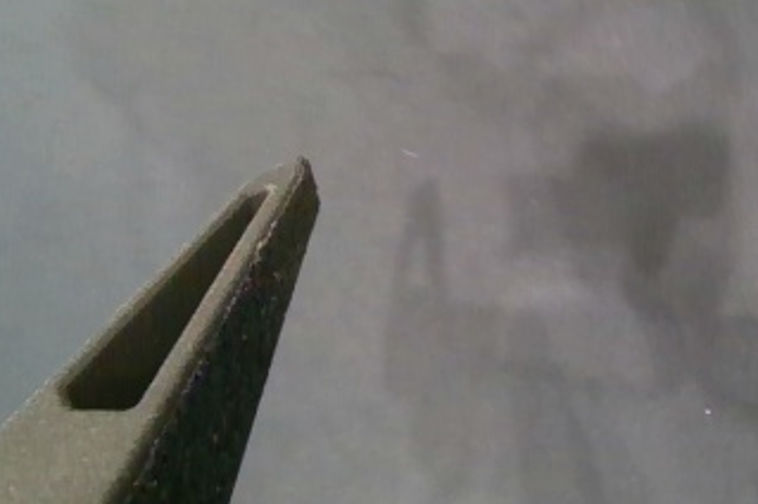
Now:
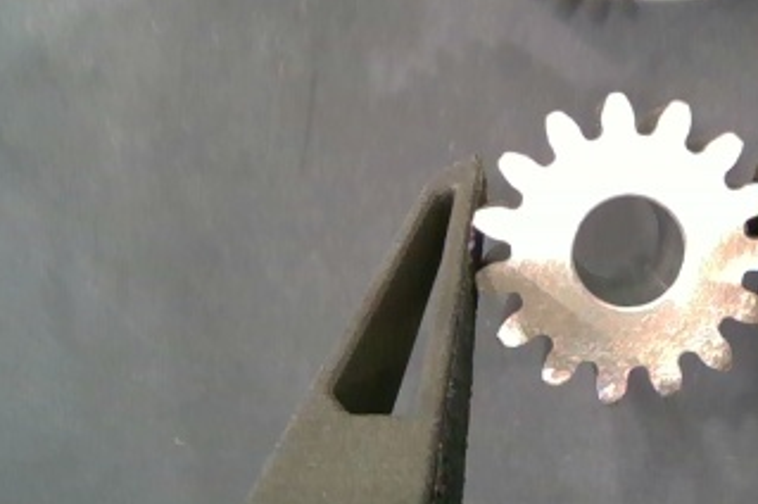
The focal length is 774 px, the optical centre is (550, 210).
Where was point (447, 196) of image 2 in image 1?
on the gripper
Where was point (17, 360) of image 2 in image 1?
out of view
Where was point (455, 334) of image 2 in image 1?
on the gripper
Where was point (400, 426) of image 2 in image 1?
on the gripper
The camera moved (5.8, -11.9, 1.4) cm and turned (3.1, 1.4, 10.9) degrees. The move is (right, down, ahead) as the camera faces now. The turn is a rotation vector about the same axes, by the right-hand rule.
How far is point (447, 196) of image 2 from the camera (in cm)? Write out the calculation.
Match in image 1: it moves with the camera, so can't triangulate
Depth by eye ~ 11.2 cm
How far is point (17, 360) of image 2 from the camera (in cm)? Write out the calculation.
Match in image 1: out of view, so can't triangulate
Depth by eye ~ 19.2 cm
